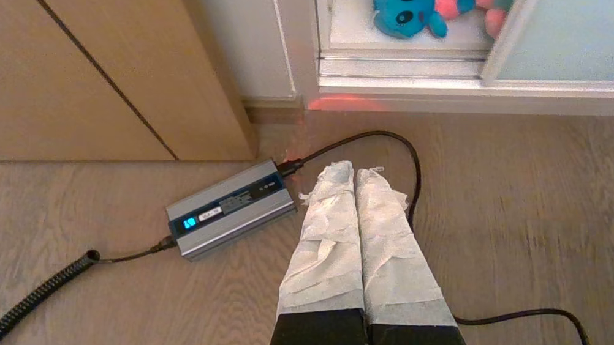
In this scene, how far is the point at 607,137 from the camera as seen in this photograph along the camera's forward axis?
0.808 m

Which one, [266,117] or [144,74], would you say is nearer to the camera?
[144,74]

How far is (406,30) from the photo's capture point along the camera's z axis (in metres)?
0.793

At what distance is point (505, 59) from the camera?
0.732 metres

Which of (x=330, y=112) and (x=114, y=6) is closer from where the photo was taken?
(x=114, y=6)

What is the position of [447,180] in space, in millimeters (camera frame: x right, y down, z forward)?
(280, 16, 795)

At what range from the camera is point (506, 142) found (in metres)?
0.819

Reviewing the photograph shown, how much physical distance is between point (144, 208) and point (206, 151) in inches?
7.07

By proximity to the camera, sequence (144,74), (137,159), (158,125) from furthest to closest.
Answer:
(137,159) → (158,125) → (144,74)

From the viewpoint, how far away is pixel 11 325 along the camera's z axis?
730mm

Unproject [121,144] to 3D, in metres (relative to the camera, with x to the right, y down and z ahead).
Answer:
(-0.358, -0.053, 0.777)

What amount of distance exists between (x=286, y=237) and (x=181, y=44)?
0.401m

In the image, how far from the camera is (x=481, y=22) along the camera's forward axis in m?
0.837

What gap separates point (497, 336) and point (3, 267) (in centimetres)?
95.1

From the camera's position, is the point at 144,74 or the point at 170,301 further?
the point at 170,301

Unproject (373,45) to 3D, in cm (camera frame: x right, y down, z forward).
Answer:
(13.8, -26.4, 84.8)

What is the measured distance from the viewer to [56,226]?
821mm

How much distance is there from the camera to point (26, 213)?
0.839 m

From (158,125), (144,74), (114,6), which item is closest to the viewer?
(114,6)

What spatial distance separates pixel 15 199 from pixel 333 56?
0.742 m

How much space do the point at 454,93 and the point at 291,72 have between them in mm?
331

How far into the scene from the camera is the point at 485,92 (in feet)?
2.633

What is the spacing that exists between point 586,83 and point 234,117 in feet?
2.219
